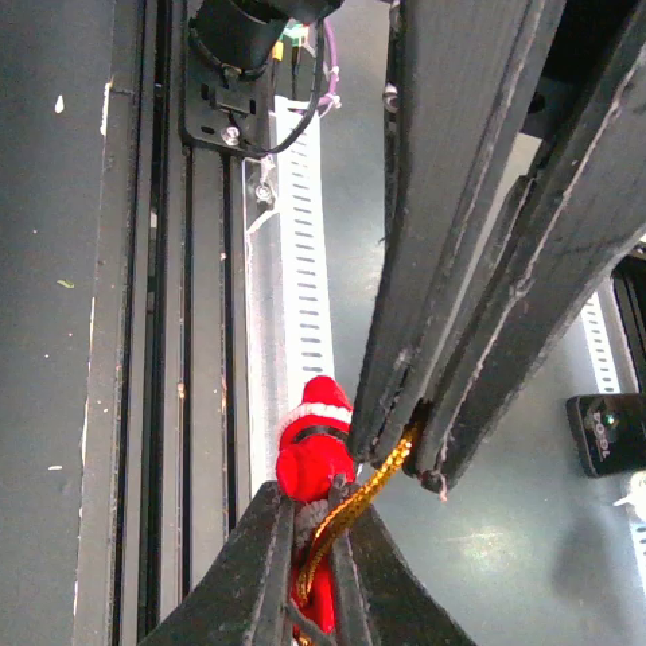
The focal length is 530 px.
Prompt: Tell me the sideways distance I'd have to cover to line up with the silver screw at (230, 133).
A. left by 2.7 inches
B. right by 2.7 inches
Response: A. left by 2.7 inches

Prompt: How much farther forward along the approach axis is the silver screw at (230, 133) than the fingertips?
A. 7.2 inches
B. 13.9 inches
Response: B. 13.9 inches

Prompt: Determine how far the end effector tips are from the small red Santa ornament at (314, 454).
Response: 0.4 inches.

